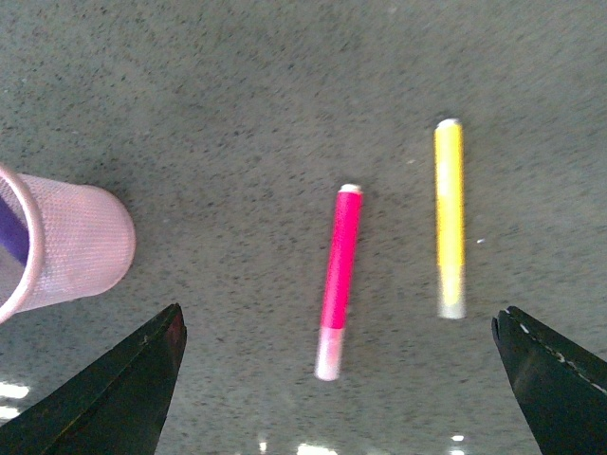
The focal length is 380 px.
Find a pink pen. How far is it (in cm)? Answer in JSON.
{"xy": [348, 203], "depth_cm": 25.3}
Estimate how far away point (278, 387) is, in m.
0.265
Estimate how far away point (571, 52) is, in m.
0.253
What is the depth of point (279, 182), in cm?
26.9
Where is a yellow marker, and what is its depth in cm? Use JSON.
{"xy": [448, 135], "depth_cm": 24.9}
